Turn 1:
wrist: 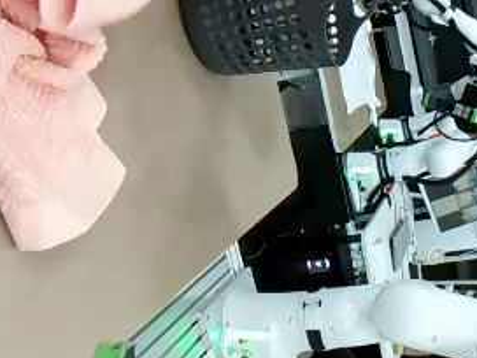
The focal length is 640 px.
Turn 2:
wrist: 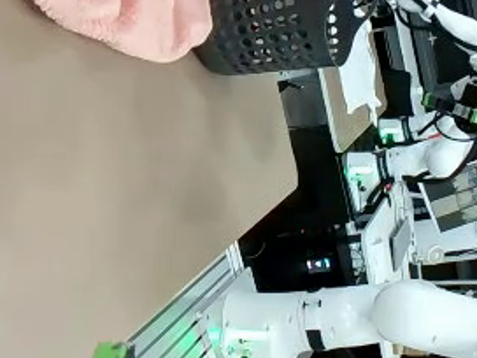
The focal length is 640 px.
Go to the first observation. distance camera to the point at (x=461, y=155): 201.1 cm
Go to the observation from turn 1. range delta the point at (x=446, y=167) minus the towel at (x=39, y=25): 148.6 cm
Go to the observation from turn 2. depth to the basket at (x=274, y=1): 80.7 cm
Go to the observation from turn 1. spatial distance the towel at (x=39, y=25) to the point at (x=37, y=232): 17.9 cm
